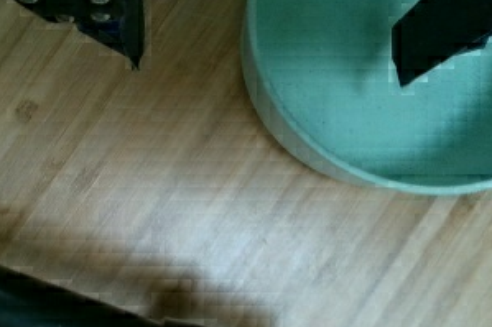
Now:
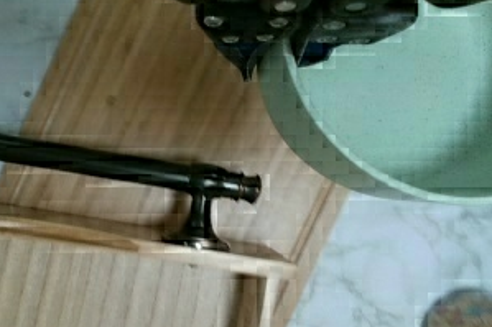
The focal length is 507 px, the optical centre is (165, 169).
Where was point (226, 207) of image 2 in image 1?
out of view
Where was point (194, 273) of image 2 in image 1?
out of view
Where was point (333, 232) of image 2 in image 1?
out of view
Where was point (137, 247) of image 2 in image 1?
out of view
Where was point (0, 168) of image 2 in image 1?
out of view
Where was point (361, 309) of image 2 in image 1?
out of view
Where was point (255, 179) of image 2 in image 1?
out of view
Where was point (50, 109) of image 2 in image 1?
out of view
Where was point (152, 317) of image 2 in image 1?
out of view
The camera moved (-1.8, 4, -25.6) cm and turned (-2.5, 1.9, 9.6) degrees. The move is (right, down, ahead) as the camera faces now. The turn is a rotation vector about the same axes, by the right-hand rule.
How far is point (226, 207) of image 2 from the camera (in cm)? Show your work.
In image 1: out of view, so can't triangulate
Depth: about 46.4 cm
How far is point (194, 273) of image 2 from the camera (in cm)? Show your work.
In image 1: out of view, so can't triangulate
Depth: about 44.9 cm
